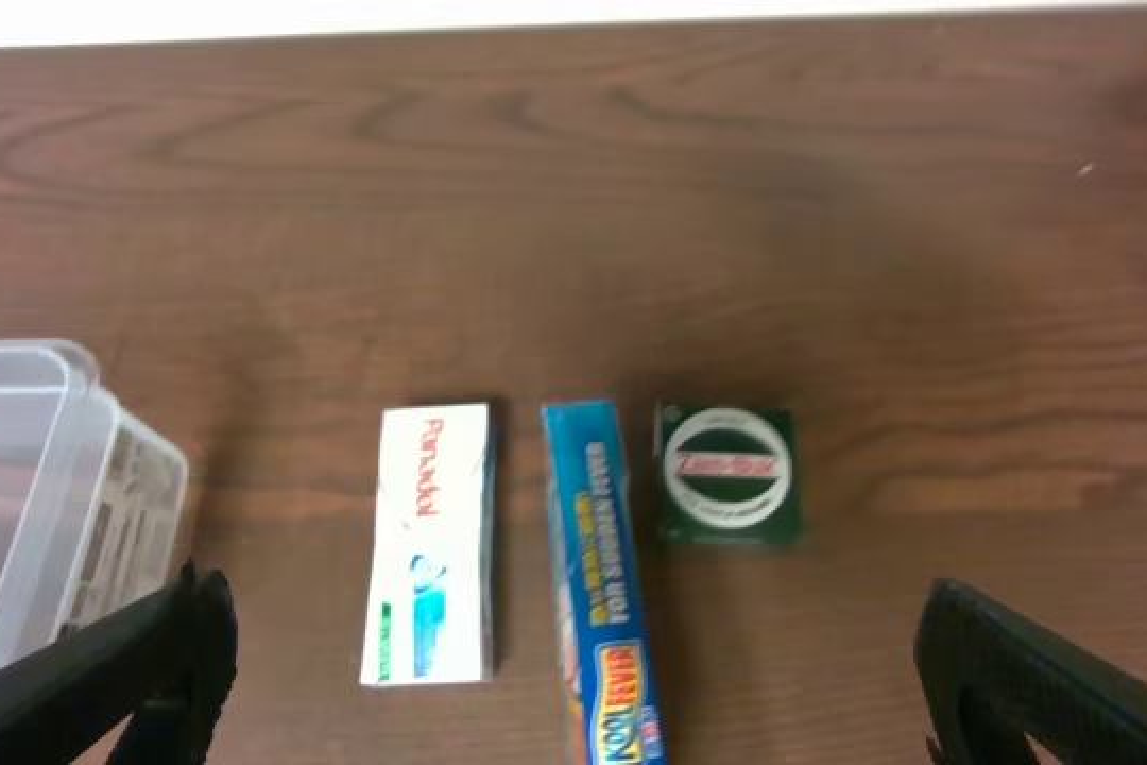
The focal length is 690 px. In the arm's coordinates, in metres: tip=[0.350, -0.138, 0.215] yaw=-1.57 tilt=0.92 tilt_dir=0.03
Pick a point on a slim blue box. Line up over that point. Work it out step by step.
Slim blue box: at (597, 604)
Spot straight below the gripper: (594, 691)
Offset right in the image ≈ 0.001 m
Offset up in the image ≈ 0.025 m
Image right, in the arm's axes = (cos(yaw), sin(yaw)) = (cos(-1.57), sin(-1.57)) = (0.001, -1.000)
Image up, in the arm's axes = (-sin(yaw), cos(yaw)) = (1.000, 0.001)
Move = offset right × image right + offset up × image up = 0.001 × (0.001, -1.000) + 0.025 × (1.000, 0.001) = (0.025, -0.001) m
New position = tip + move = (0.350, -0.138) + (0.025, -0.001) = (0.375, -0.139) m
Length of the move = √(0.025² + (-0.001)²) = 0.025 m
Lined up before moving (within 0.02 m)? 0.025 ≥ 0.02, so no
